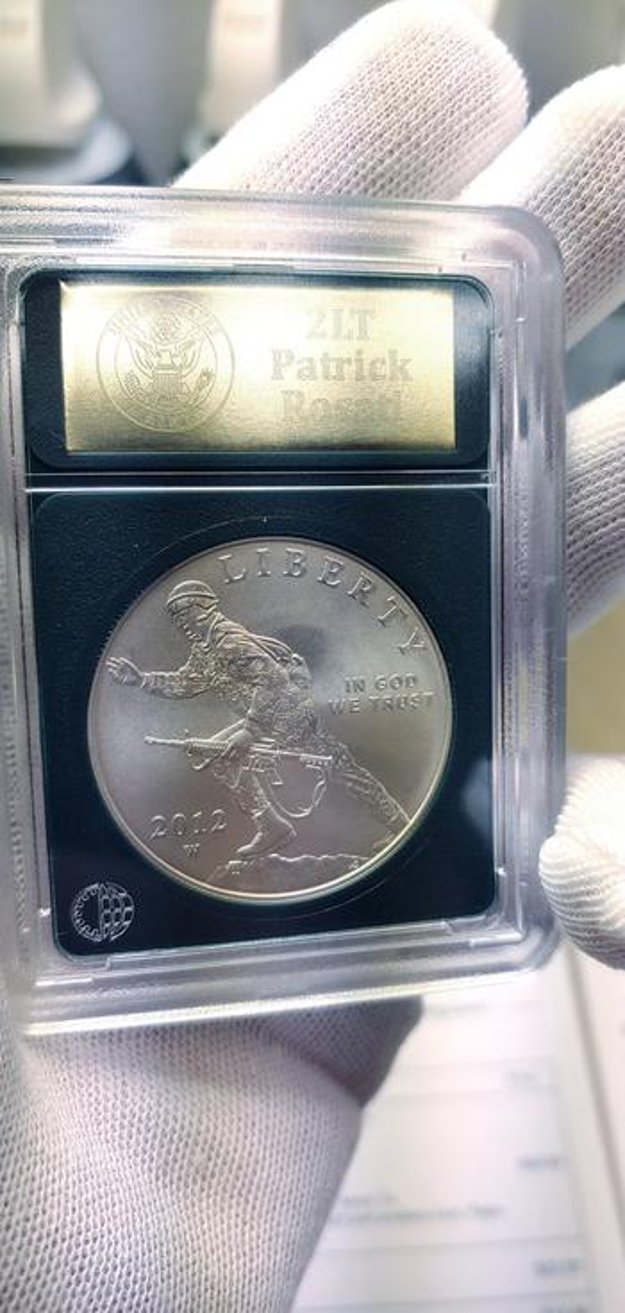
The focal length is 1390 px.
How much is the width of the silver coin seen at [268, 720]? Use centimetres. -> 3.8 cm
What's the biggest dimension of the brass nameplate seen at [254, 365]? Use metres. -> 0.040 m
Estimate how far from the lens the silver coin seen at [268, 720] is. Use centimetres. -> 14.6 cm
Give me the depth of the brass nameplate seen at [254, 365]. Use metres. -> 0.144 m
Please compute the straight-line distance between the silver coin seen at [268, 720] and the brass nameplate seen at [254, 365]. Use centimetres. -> 3.7 cm
